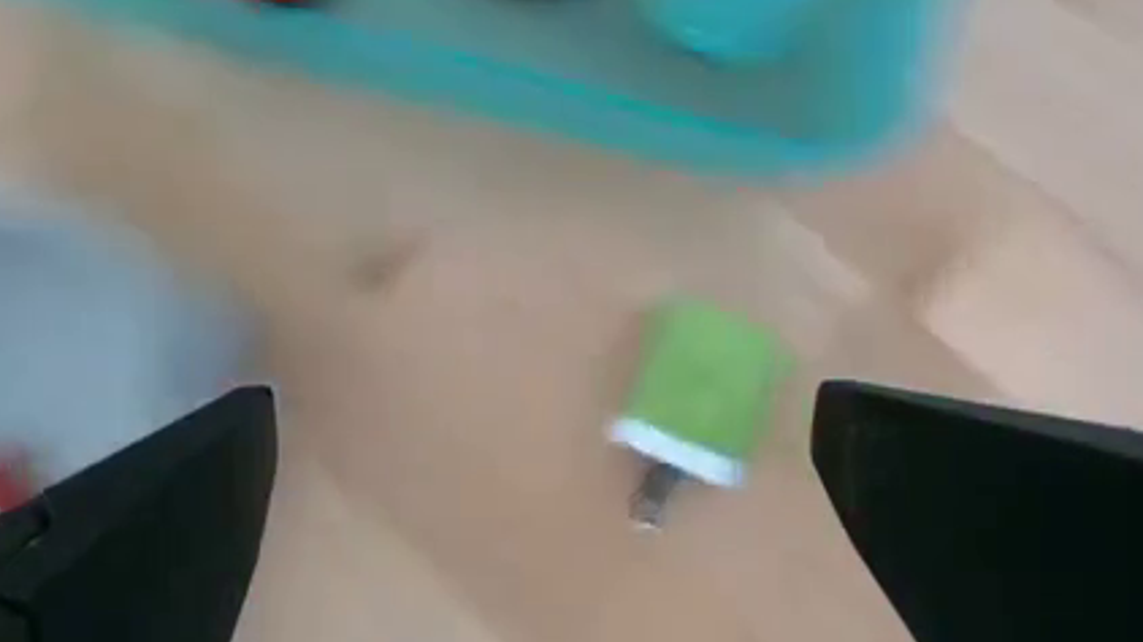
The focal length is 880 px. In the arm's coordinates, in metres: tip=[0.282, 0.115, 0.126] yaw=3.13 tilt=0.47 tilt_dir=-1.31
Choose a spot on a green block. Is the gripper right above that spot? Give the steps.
Green block: pixel (700, 394)
Going straight down, the gripper lands at: (579, 389)
Error right in the image: about 0.029 m
Error up in the image: about 0.000 m
Image right, in the arm's axes = (cos(yaw), sin(yaw)) = (cos(3.13), sin(3.13)) = (-1.000, 0.012)
Image up, in the arm's axes = (-sin(yaw), cos(yaw)) = (-0.012, -1.000)
Move = error right * image right + error up * image up = 0.029 * (-1.000, 0.012) + 0.000 * (-0.012, -1.000) = (-0.029, 0.000) m
Goal = tip + move = (0.282, 0.115) + (-0.029, 0.000) = (0.253, 0.115) m
Distance to move = sqrt((-0.029)^2 + 0.000^2) = 0.029 m
Lined up (within 0.02 m)? 0.029 >= 0.02, so no
